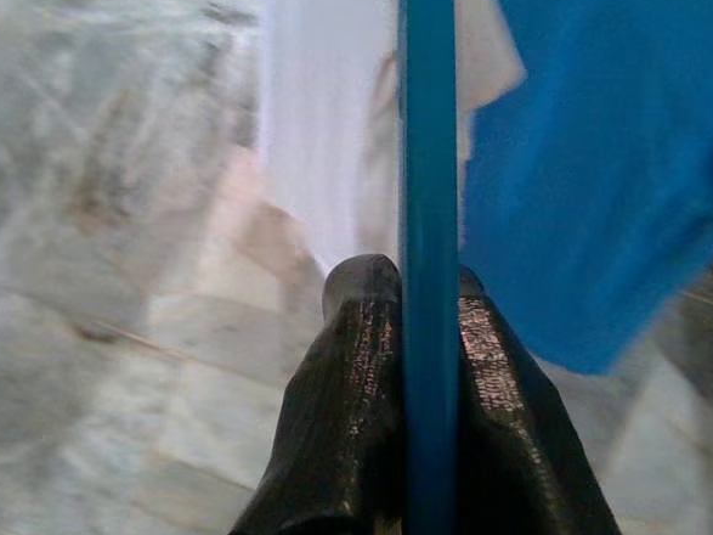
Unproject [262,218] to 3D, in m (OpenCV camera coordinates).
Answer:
(-0.192, -0.101, 1.011)

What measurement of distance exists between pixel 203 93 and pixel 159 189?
0.332 m

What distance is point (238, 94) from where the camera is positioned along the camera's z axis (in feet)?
4.051

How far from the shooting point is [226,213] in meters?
1.015

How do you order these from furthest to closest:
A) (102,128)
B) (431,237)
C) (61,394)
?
(102,128) > (61,394) > (431,237)

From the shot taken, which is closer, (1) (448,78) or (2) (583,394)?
(1) (448,78)

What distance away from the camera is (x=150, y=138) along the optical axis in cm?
113.4

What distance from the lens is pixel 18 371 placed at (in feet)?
2.765

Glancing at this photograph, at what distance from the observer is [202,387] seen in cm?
82.9

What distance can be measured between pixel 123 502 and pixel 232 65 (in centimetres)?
105.7

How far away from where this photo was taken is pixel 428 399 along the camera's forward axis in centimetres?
6.2

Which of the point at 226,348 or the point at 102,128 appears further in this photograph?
the point at 102,128

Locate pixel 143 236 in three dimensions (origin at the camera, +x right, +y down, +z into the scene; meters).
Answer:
(-0.423, -0.062, 0.974)

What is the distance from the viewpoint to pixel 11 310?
2.909 ft

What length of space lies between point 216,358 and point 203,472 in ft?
0.606

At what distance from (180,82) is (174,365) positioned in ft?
2.542

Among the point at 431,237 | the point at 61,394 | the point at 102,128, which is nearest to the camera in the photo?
the point at 431,237

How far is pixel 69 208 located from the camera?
1.006 meters

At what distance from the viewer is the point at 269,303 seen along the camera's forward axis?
906 mm

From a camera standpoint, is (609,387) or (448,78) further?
(609,387)

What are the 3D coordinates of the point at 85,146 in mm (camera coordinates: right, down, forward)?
(-619, -276, 1111)

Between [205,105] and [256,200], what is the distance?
0.349 meters

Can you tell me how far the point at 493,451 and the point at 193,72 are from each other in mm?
1402
